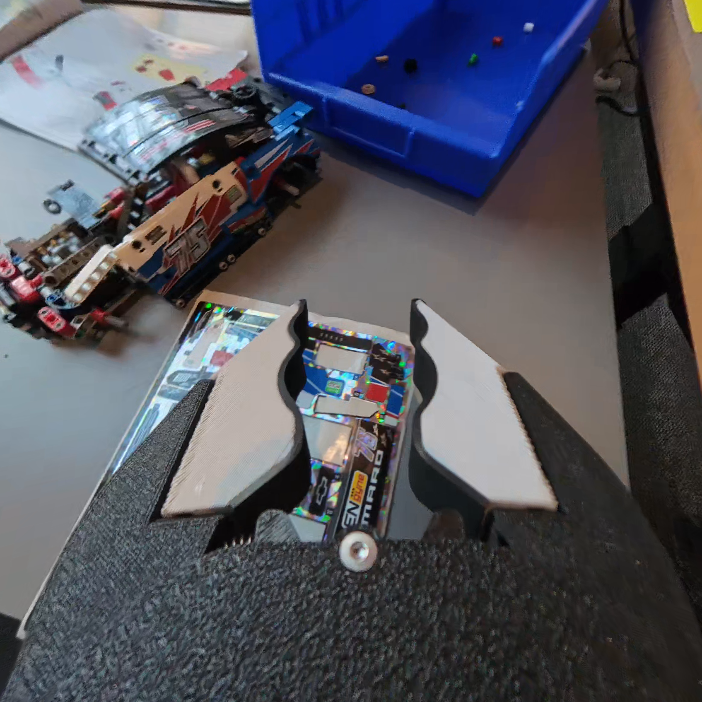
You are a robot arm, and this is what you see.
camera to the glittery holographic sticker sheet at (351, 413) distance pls About 0.201 metres.
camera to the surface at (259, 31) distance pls About 0.241 metres.
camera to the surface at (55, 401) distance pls About 0.217 metres.
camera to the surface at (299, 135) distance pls About 0.237 metres.
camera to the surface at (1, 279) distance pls About 0.216 metres.
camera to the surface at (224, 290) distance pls About 0.241 metres.
